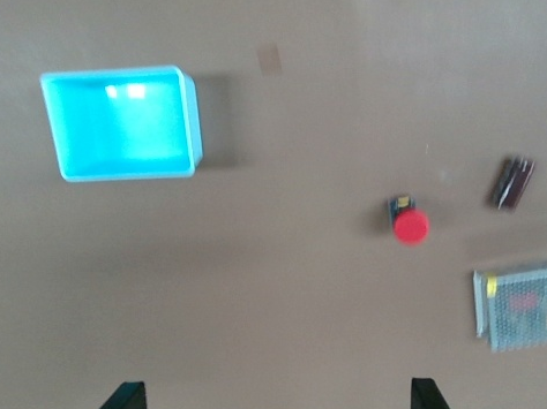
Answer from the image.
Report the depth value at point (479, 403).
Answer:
60.6 cm or so.
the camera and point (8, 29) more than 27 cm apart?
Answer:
yes
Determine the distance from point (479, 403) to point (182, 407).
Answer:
They're about 42.8 cm apart.
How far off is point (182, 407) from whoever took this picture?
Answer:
That's 64.6 cm.
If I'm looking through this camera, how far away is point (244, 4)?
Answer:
Estimated at 50.8 cm.
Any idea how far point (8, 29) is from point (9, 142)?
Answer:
My estimate is 12.9 cm.
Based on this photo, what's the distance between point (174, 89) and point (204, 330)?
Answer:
Around 31.6 cm, point to point.
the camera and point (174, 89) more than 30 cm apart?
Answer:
yes
